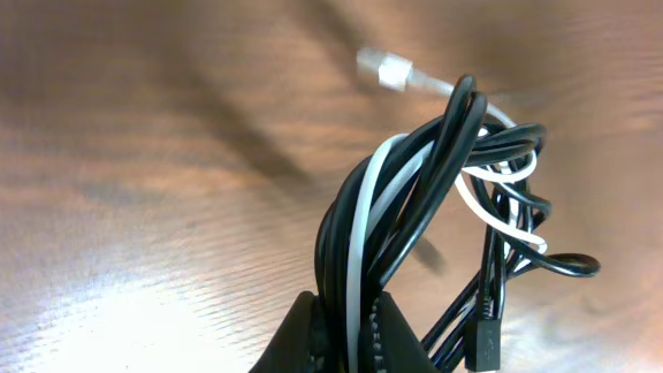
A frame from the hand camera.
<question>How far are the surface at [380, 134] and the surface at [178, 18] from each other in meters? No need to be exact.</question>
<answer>Estimated: 0.13 meters.</answer>
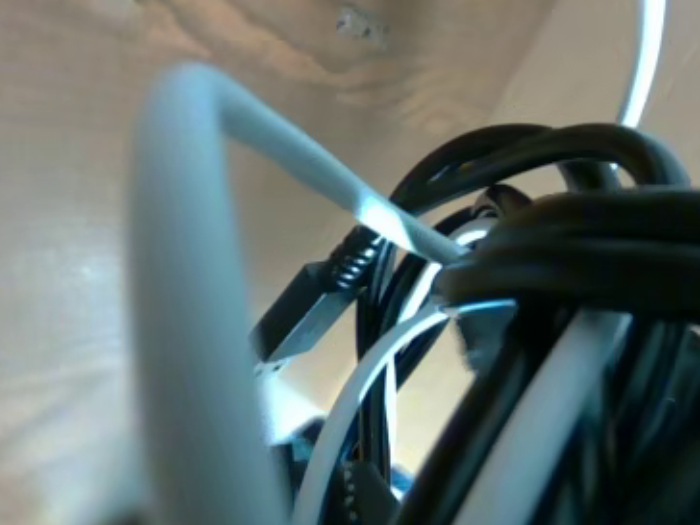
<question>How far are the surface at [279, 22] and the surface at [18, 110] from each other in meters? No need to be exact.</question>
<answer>Estimated: 0.14 meters.</answer>
